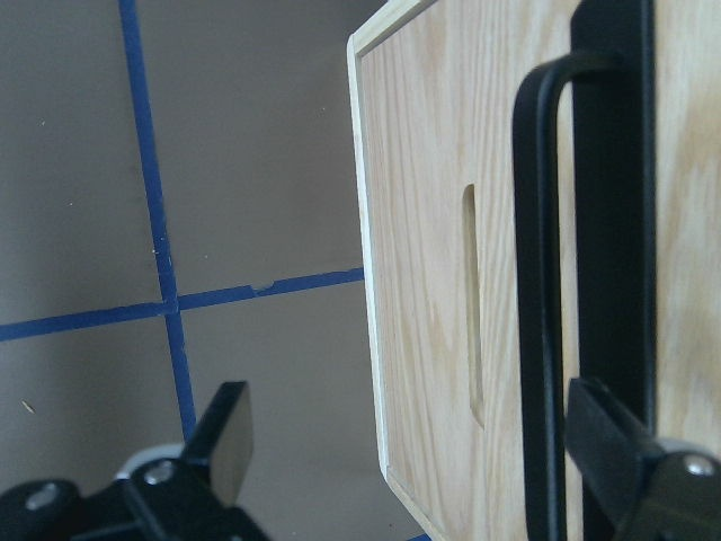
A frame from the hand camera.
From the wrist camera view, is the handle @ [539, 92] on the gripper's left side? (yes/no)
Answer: no
